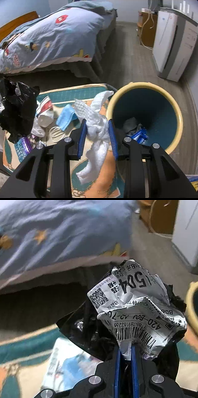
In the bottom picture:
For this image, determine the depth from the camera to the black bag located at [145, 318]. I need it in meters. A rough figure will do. approximately 0.11 m
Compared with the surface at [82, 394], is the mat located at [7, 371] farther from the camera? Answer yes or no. yes
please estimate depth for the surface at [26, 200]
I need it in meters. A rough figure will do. approximately 0.42 m
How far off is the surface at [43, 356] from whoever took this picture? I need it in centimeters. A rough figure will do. approximately 31 cm
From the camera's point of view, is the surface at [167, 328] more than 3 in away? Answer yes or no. yes
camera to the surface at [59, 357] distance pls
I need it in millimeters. approximately 285 mm
